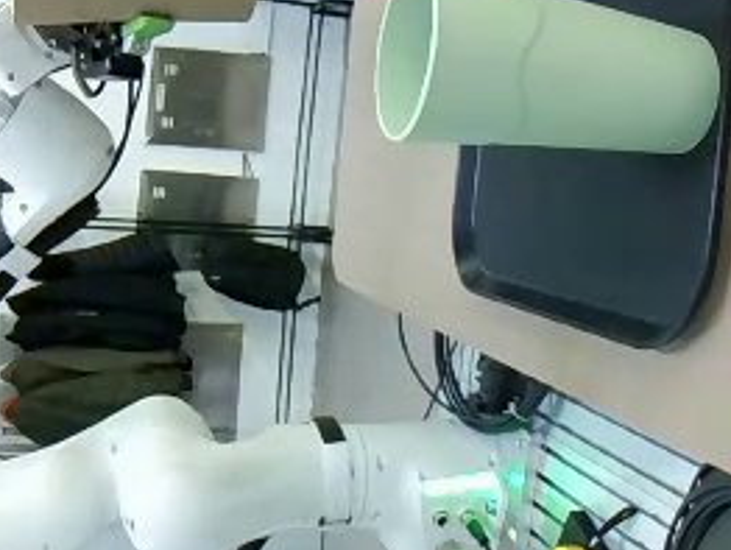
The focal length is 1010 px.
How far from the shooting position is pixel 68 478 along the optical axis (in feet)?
3.04

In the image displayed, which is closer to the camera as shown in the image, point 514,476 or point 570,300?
point 570,300

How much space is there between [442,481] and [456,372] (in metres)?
0.14

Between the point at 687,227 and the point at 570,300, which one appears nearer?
the point at 687,227

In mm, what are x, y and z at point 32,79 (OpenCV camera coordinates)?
(-268, -157, 773)

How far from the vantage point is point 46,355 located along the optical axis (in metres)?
4.04

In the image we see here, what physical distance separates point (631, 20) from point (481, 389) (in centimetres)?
59.0

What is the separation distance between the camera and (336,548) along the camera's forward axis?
14.384 ft

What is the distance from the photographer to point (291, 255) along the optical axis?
4252mm

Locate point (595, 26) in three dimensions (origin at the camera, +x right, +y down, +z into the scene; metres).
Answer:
(0.107, -0.119, 0.461)

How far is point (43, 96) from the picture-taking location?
0.82 meters

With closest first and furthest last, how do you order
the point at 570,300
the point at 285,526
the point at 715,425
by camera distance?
the point at 715,425 < the point at 570,300 < the point at 285,526

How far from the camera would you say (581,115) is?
0.47 meters

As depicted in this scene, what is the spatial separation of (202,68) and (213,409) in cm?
151.1

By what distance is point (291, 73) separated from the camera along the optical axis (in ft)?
14.69

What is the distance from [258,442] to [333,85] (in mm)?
3703

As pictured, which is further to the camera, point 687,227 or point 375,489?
point 375,489

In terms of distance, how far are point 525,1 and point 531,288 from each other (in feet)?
0.90

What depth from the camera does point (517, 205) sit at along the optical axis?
71.4 cm

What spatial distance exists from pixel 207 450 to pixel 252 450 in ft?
0.16

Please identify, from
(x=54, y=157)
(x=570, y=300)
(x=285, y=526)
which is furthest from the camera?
(x=285, y=526)

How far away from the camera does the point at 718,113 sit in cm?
47.8

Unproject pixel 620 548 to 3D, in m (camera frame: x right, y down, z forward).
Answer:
(0.212, 0.228, 0.806)
